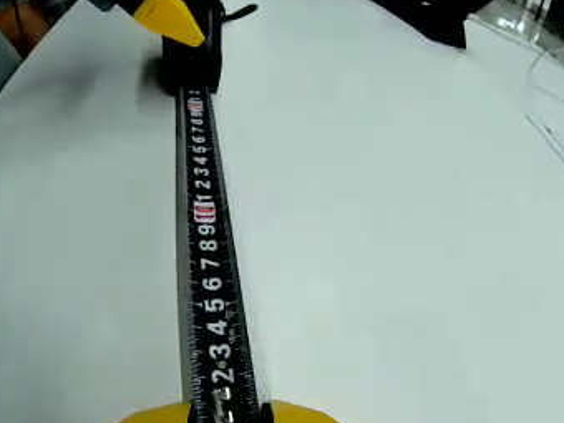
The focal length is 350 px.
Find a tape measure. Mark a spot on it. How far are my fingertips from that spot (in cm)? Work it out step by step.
Where the fingertips would meet: at (241, 389), depth ~ 12.5 cm
Tape measure: at (224, 403), depth ~ 11.0 cm
Forward = object depth - fingertip depth = 11.0 - 12.5 = -1.5 cm
Right of the fingertips ~ -0.6 cm
Down from the fingertips ~ -0.2 cm
Distance = sqrt(forward**2 + right**2 + down**2) = sqrt((-1.5)**2 + (-0.6)**2 + (-0.2)**2) = 1.6 cm
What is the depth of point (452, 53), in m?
0.374
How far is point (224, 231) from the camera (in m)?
0.166
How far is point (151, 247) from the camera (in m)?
0.173
